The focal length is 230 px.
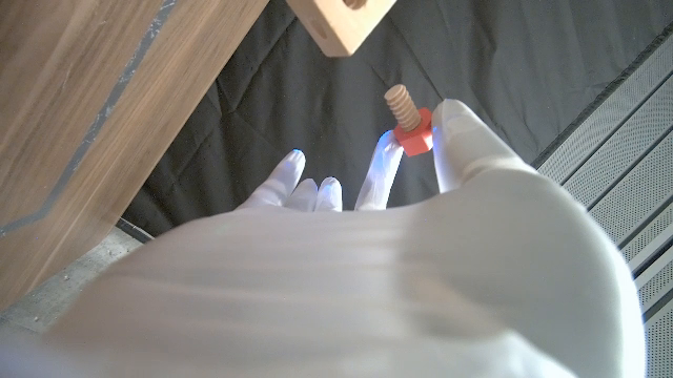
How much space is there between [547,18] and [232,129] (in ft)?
2.731

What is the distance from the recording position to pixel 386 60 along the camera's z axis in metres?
0.549

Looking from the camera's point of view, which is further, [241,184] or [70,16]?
[241,184]

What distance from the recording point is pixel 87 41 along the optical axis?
0.199 metres

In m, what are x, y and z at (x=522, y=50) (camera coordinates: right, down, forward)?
(0.478, -0.355, 0.614)

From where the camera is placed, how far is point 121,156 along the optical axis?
0.373 m

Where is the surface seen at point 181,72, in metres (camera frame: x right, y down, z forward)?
(-0.246, -0.177, 0.360)

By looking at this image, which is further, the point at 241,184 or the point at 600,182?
the point at 600,182

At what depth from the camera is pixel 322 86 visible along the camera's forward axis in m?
0.538

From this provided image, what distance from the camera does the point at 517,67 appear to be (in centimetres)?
62.6

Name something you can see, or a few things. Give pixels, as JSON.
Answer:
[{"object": "screw", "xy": [409, 118]}]

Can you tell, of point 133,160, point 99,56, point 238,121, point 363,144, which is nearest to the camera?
point 99,56

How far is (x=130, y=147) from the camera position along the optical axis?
1.238 ft

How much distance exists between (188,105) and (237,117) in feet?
0.310

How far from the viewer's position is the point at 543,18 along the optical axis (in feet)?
1.962

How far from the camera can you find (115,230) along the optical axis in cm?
56.8

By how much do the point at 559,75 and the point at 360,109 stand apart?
59.0cm

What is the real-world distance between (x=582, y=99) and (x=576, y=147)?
1.020 m
